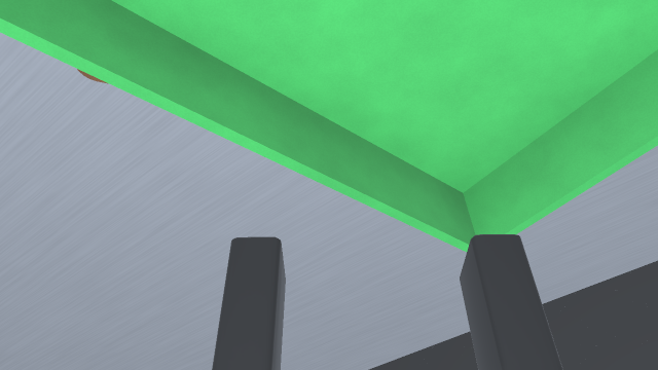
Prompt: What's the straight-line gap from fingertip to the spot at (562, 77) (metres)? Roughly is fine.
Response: 0.22

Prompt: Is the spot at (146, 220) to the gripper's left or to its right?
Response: left

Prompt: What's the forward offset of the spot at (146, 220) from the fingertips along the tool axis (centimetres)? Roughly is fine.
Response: 16

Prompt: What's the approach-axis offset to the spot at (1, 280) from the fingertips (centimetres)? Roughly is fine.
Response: 16

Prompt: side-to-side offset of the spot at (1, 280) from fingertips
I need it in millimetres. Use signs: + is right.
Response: -260

